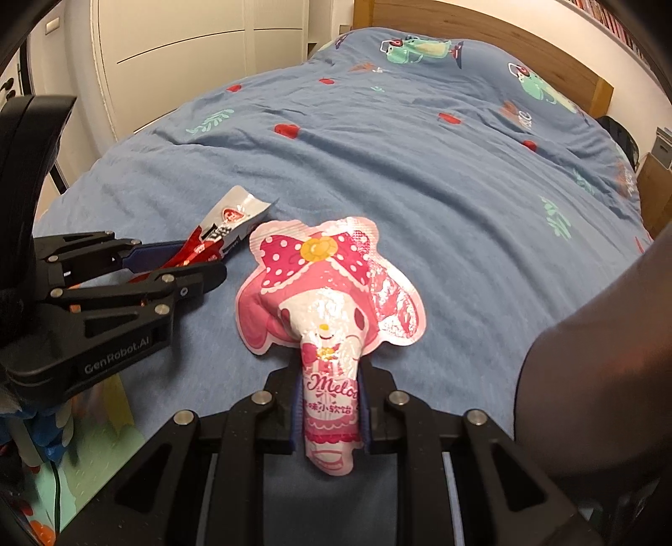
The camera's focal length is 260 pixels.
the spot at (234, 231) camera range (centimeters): 16.1
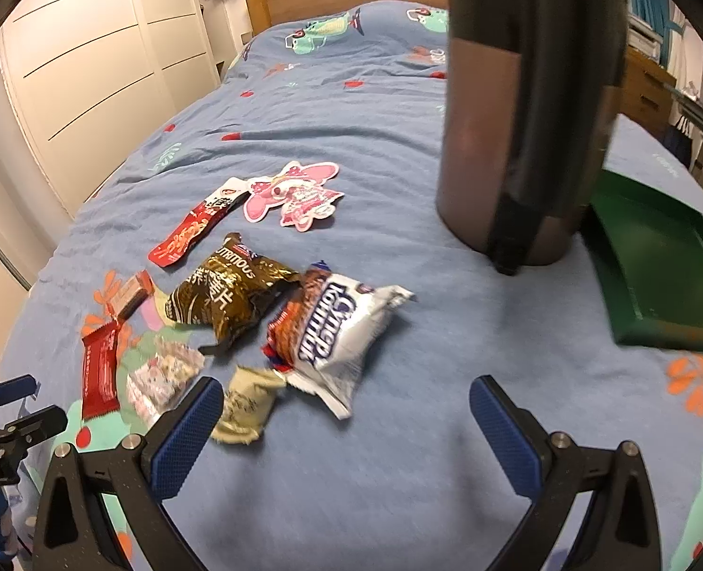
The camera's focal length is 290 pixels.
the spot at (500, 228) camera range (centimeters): 18.7
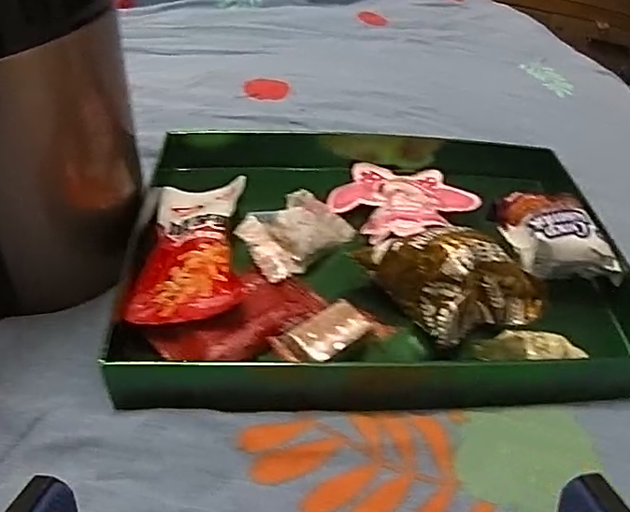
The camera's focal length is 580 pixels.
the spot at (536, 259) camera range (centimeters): 32.2
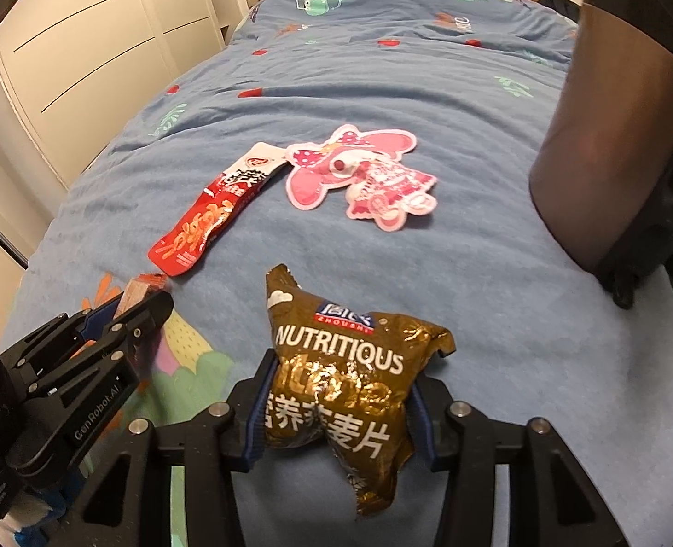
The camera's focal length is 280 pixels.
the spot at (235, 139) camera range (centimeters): 24.7
